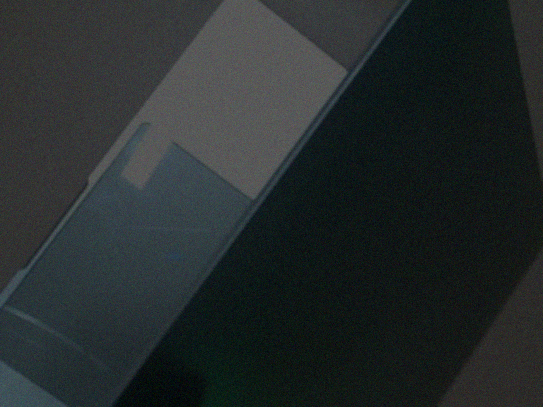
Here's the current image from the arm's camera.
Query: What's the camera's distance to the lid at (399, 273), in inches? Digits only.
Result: 7.9
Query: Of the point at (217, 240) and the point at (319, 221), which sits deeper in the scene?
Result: point at (217, 240)
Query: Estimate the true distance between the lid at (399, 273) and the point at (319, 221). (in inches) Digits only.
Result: 2.4
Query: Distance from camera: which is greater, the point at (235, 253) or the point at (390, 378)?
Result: point at (390, 378)
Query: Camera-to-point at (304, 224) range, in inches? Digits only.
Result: 5.9
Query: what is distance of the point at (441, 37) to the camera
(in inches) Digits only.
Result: 6.2
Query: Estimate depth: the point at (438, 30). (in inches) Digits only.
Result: 6.1
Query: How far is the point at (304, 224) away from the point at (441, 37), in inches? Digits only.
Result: 2.5
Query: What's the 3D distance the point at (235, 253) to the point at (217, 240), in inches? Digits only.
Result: 6.0
